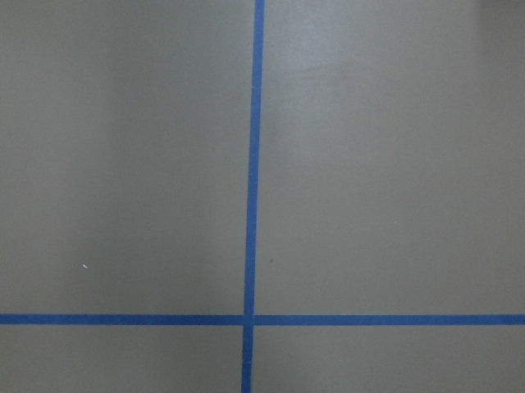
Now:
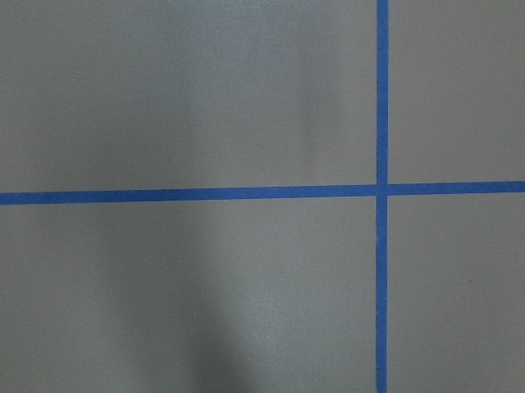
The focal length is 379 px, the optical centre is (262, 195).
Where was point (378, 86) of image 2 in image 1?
out of view
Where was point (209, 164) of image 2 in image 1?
[495, 294]
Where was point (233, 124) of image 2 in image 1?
[513, 260]
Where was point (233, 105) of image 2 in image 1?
[513, 244]
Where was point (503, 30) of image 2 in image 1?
out of view
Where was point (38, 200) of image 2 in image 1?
[355, 322]
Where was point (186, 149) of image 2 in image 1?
[476, 280]
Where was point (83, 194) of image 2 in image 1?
[392, 317]
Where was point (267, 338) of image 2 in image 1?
out of view
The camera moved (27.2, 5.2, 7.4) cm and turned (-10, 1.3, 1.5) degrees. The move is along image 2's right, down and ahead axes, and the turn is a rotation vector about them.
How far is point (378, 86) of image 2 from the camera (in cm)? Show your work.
In image 1: out of view, so can't triangulate
Depth by eye ≈ 32.5 cm
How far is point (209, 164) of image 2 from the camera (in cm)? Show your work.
In image 1: (495, 294)
Lens distortion: small
With the camera's turn undone = (495, 294) rotated by (10, -1.3, -1.5) degrees = (479, 219)
Parallax in x = 479 - 209 = 270 px
Pixels from centre = 479 - 262 = 217 px
Depth = (focal length × move right - pixels from centre × move ahead) / parallax = (379 × 27.2 - 217 × 7.4) / 270 = (10308.8 - 1605.8) / 270 = 8703 / 270 = 32.2 cm
